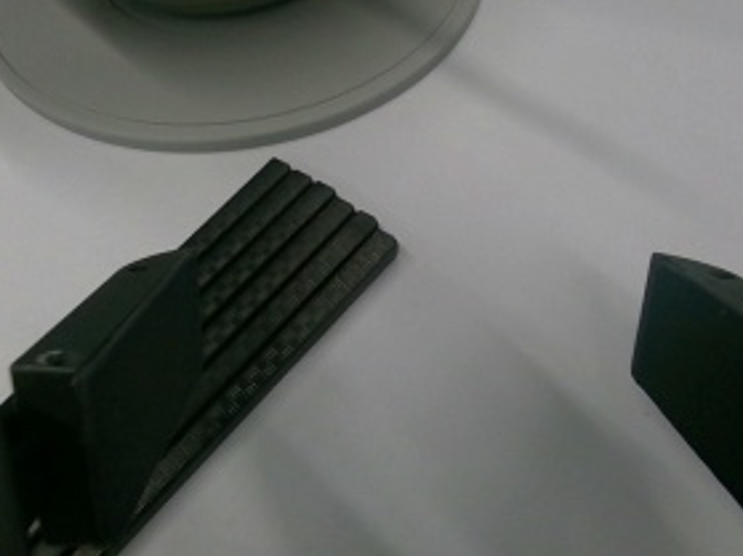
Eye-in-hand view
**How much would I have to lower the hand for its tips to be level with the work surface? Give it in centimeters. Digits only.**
1.6

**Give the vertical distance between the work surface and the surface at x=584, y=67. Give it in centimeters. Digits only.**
0.0

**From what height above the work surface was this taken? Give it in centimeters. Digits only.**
11.7

